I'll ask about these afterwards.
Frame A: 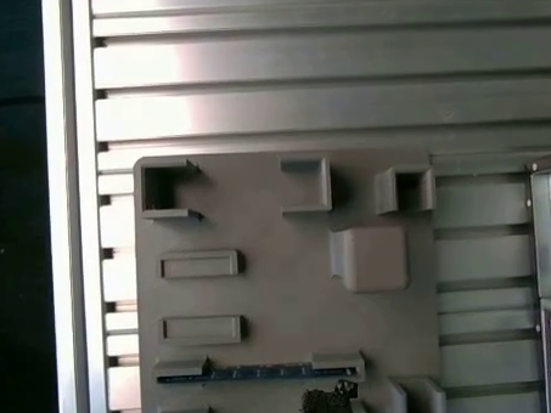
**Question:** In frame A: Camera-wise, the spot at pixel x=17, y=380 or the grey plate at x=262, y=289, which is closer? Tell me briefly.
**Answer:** The closer one is the grey plate at x=262, y=289.

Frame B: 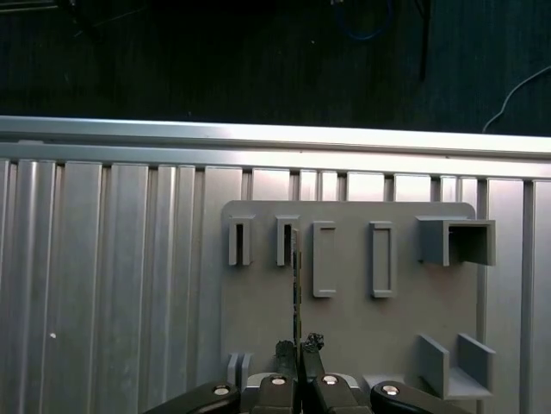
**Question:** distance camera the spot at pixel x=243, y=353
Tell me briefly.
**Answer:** Depth: 27.3 cm.

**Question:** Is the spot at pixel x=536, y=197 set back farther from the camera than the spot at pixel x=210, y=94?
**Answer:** no

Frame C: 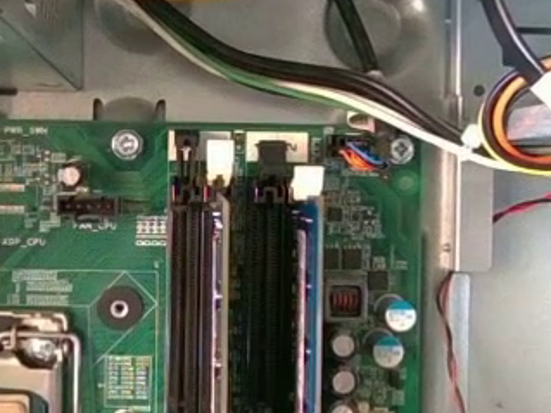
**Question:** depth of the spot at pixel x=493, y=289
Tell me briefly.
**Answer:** Depth: 21.0 cm.

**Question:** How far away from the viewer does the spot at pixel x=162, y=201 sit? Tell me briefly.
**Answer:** Approximately 18.0 cm.

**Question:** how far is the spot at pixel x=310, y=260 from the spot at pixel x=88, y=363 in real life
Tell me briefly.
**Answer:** It comes to 6.6 cm.

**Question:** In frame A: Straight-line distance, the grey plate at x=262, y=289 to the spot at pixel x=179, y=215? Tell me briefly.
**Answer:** ~8.3 cm

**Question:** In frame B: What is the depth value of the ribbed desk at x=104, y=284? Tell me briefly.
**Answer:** Looks like 28.0 cm.

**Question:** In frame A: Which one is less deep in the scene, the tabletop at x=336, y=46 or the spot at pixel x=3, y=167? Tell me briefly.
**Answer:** The tabletop at x=336, y=46, by the look of it.

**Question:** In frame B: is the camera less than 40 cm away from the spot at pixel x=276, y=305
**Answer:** yes

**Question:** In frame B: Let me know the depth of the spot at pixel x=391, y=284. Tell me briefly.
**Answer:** The spot at pixel x=391, y=284 sits about 26.4 cm away.

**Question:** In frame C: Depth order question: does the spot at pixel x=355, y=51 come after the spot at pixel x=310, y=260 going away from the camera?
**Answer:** yes

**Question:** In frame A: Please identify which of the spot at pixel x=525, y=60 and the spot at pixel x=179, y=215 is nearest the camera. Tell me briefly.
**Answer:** The spot at pixel x=179, y=215, by the look of it.

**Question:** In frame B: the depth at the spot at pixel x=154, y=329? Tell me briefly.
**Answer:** Around 27.9 cm.

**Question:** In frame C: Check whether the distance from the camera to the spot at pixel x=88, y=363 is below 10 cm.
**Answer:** no

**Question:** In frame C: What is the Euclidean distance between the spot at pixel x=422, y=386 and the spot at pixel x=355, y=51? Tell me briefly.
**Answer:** 9.6 cm

